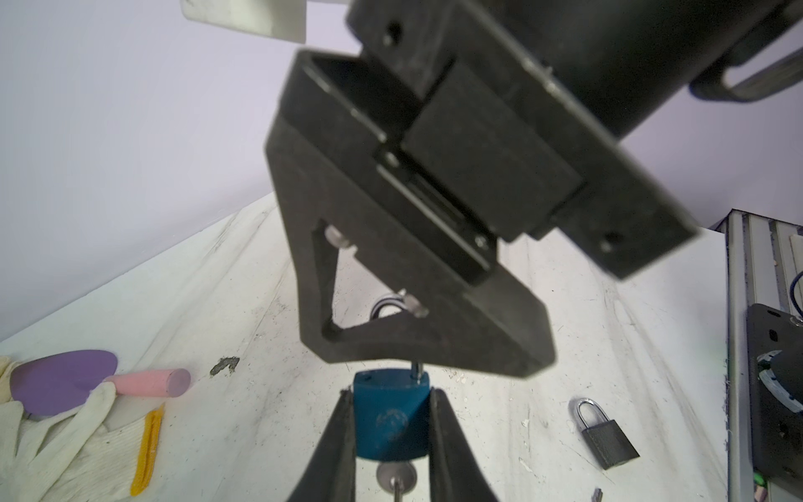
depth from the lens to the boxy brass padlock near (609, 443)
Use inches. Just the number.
9.7
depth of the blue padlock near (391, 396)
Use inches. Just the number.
3.4
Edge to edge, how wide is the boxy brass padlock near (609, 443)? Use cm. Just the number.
3.2
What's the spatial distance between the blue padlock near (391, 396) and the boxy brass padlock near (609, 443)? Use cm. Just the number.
27.5
